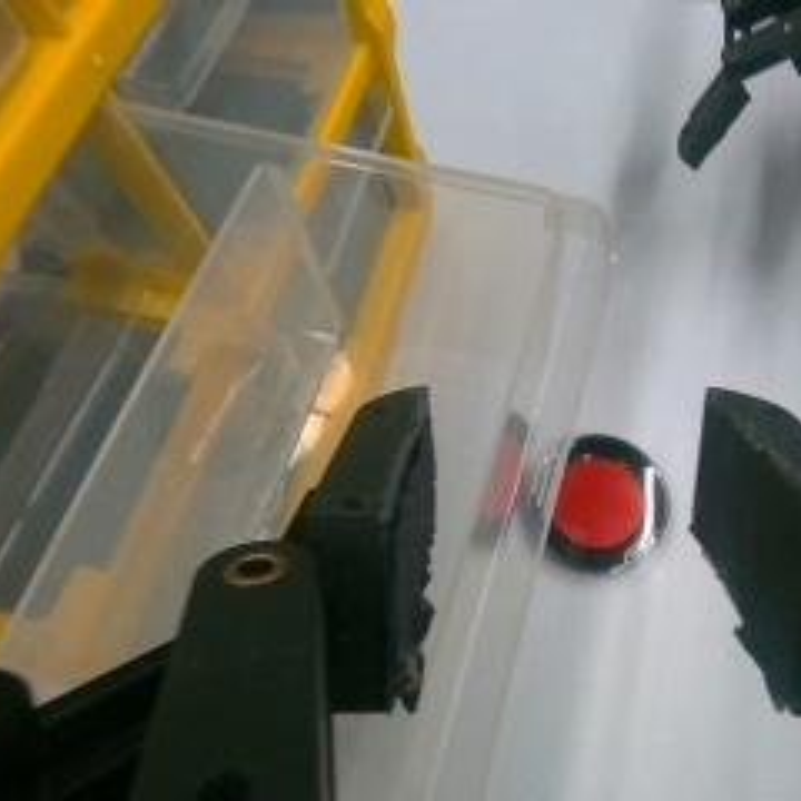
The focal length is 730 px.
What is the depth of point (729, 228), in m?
0.38
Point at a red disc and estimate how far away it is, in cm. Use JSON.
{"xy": [599, 508], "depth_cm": 31.0}
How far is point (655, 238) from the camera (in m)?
0.38
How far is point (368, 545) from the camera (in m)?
0.07
